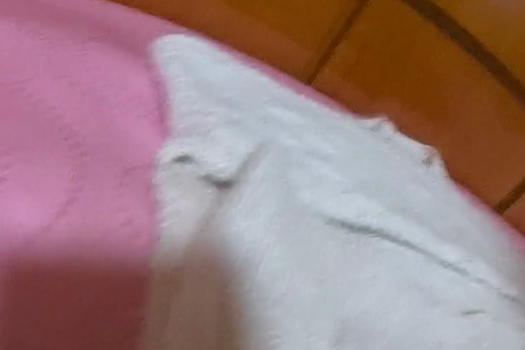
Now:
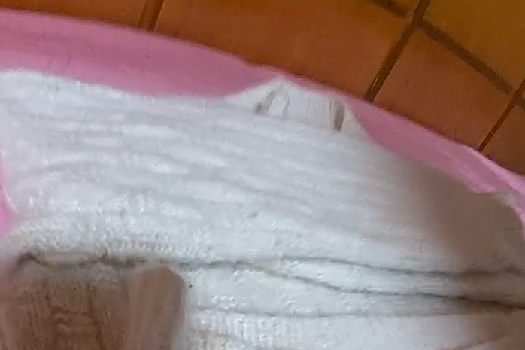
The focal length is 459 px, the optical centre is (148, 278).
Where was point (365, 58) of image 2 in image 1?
[508, 169]
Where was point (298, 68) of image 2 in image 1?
[442, 162]
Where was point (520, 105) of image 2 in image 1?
out of view
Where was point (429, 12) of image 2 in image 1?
out of view
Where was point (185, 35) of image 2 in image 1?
[342, 98]
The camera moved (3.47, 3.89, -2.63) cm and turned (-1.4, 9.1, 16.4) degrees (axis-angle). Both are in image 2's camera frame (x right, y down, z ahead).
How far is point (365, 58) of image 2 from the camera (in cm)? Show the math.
In image 1: (508, 169)
Lens distortion: too large to triangulate
Estimated depth ≈ 58.2 cm
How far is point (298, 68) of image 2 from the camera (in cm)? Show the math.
In image 1: (442, 162)
Lens distortion: too large to triangulate
Estimated depth ≈ 57.9 cm
